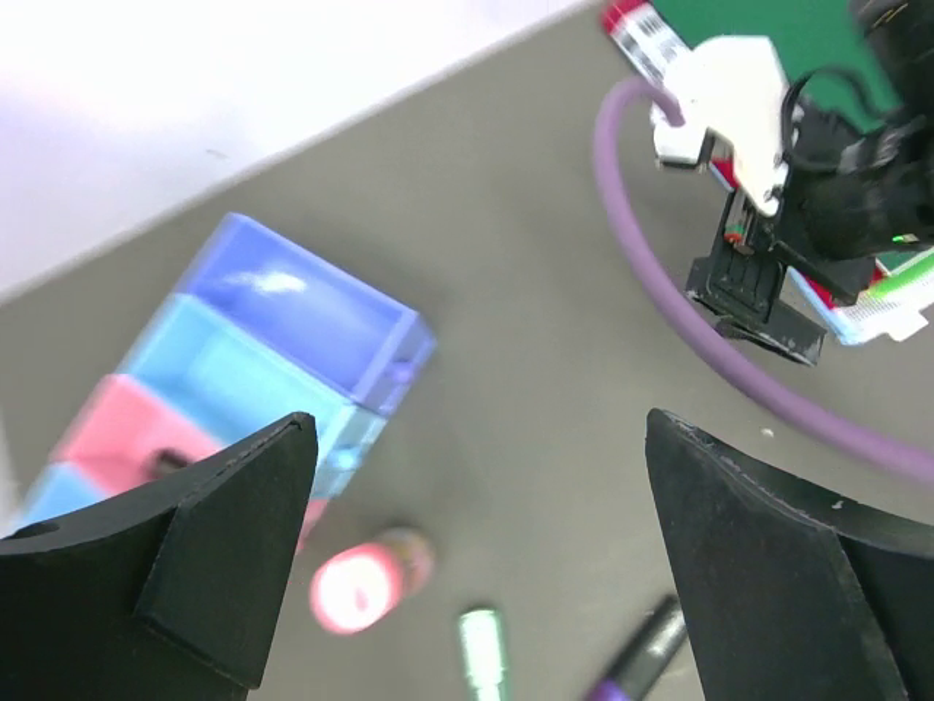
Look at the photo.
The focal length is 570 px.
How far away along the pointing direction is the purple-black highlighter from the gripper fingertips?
13 mm

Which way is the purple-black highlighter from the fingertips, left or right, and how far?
Right by 119 mm

